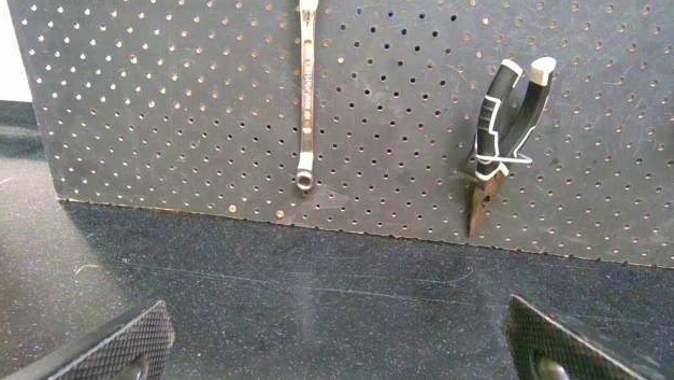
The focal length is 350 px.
i need the depth for the surface at (535, 255)
Answer in cm. Round it.
Answer:
35 centimeters
Which has the larger depth value, the surface at (182, 346) or the surface at (115, 281)?
Answer:
the surface at (115, 281)
Along the viewing direction, how far away is the surface at (360, 163), in cm? Round it.
Answer:
34 centimeters
Give me the range from the camera to the surface at (174, 109). Answer in cm. Round it.
Answer:
34 centimeters
Given 5 centimeters, is the surface at (111, 354) nearer the camera than that? Reply YES or NO.
Answer:
NO
So how far away from us is the surface at (206, 251) in this picture, in cm? Round it.
Answer:
33 centimeters
how far is the surface at (206, 251) from the surface at (360, 163) in real life
Answer in cm. Round it.
Answer:
17 centimeters
